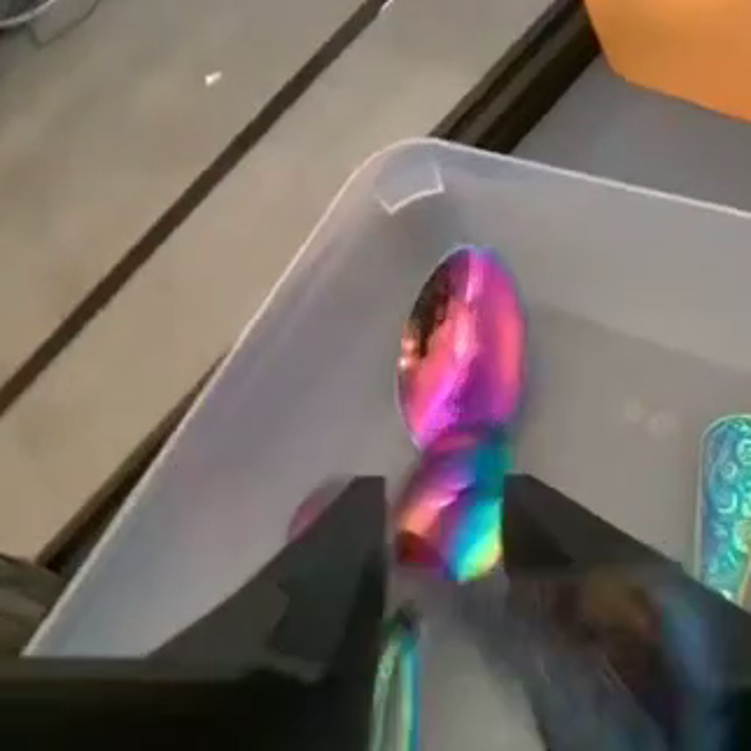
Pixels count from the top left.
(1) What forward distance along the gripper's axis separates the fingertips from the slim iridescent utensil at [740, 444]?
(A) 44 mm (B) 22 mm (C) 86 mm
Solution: C
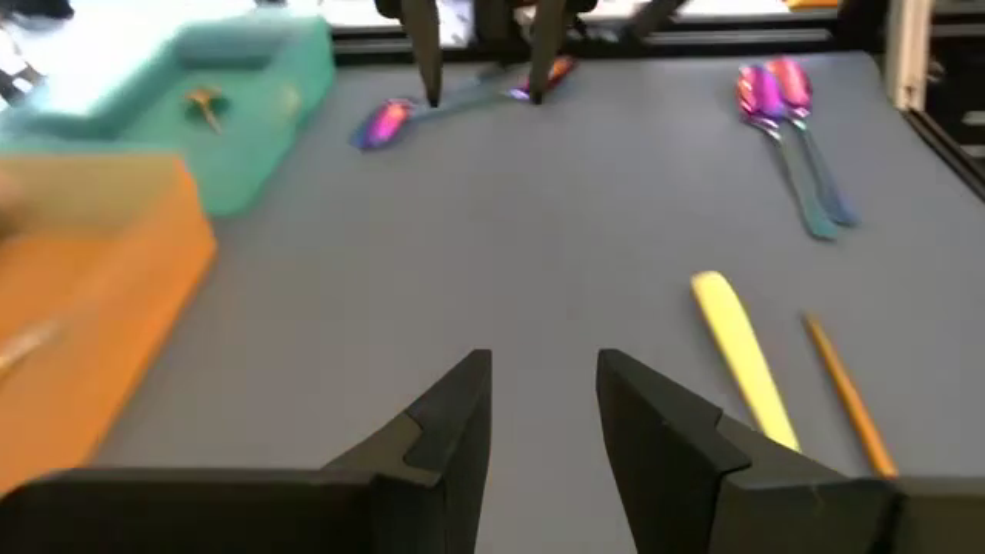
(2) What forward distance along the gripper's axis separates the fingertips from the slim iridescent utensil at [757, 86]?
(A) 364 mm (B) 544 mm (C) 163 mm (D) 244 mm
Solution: A
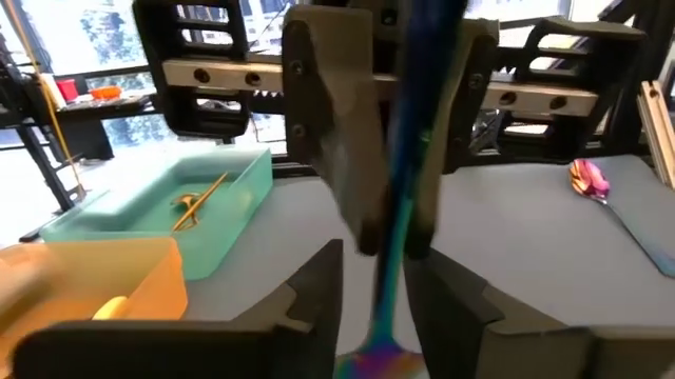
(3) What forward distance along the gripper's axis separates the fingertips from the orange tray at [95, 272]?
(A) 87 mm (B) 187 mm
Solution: B
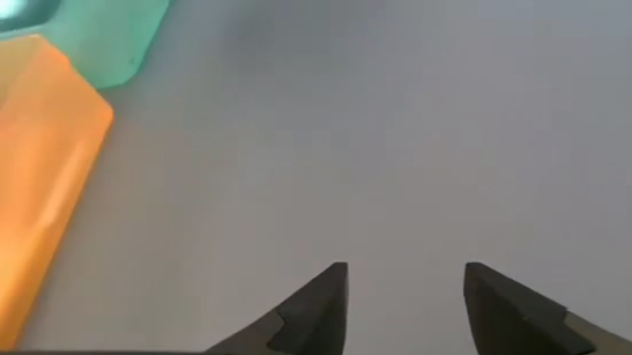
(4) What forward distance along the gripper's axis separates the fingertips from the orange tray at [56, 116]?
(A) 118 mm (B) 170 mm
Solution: B
